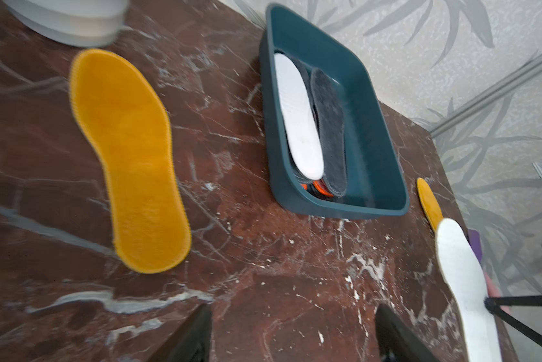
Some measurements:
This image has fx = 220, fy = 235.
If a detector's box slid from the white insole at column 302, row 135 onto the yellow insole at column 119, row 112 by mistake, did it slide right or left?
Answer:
left
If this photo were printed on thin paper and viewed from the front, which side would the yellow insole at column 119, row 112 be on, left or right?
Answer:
left
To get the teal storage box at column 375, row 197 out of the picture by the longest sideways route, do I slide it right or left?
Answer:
left
